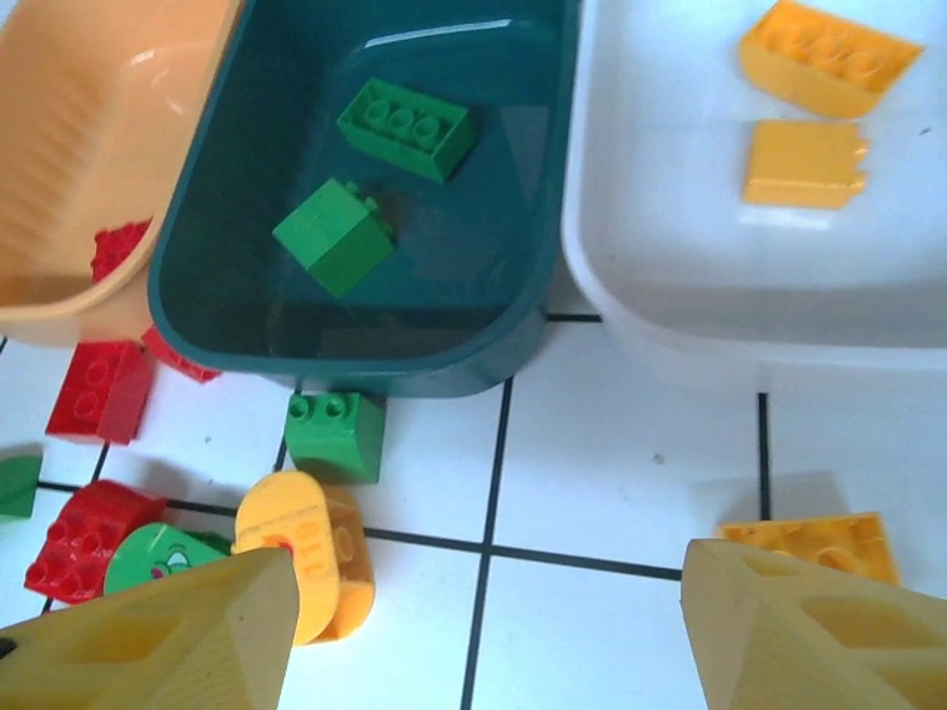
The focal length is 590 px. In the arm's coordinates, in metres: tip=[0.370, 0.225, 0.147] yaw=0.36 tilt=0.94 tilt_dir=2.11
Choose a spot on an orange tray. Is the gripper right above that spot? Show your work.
Orange tray: pixel (107, 80)
Going straight down, the gripper lands at: (574, 613)
Gap right in the image ~ -0.277 m
Gap up in the image ~ 0.329 m
Image right, in the arm's axes = (cos(yaw), sin(yaw)) = (cos(0.36), sin(0.36)) = (0.936, 0.352)
Image up, in the arm's axes = (-sin(yaw), cos(yaw)) = (-0.352, 0.936)
Move = gap right * image right + gap up * image up = -0.277 * (0.936, 0.352) + 0.329 * (-0.352, 0.936) = (-0.375, 0.210) m
Target = tip + move = (0.370, 0.225) + (-0.375, 0.210) = (-0.005, 0.435) m
Length of the move = sqrt((-0.375)**2 + 0.210**2) = 0.430 m
Lined up (within 0.02 m)? 0.430 >= 0.02, so no
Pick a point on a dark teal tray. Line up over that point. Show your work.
Dark teal tray: pixel (446, 318)
Going straight down, the gripper lands at: (574, 613)
Gap right in the image ~ -0.047 m
Gap up in the image ~ 0.123 m
Image right, in the arm's axes = (cos(yaw), sin(yaw)) = (cos(0.36), sin(0.36)) = (0.936, 0.352)
Image up, in the arm's axes = (-sin(yaw), cos(yaw)) = (-0.352, 0.936)
Move = gap right * image right + gap up * image up = -0.047 * (0.936, 0.352) + 0.123 * (-0.352, 0.936) = (-0.087, 0.099) m
Target = tip + move = (0.370, 0.225) + (-0.087, 0.099) = (0.283, 0.324) m
Length of the move = sqrt((-0.087)**2 + 0.099**2) = 0.132 m
Already lined up (within 0.02 m)? 0.132 >= 0.02, so no
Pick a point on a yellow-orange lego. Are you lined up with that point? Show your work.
Yellow-orange lego: pixel (830, 65)
Going straight down, the gripper lands at: (574, 613)
Gap right in the image ~ 0.129 m
Gap up in the image ~ 0.207 m
Image right, in the arm's axes = (cos(yaw), sin(yaw)) = (cos(0.36), sin(0.36)) = (0.936, 0.352)
Image up, in the arm's axes = (-sin(yaw), cos(yaw)) = (-0.352, 0.936)
Move = gap right * image right + gap up * image up = 0.129 * (0.936, 0.352) + 0.207 * (-0.352, 0.936) = (0.048, 0.239) m
Target = tip + move = (0.370, 0.225) + (0.048, 0.239) = (0.418, 0.464) m
Length of the move = sqrt(0.048**2 + 0.239**2) = 0.244 m
Lined up (within 0.02 m)? 0.244 >= 0.02, so no
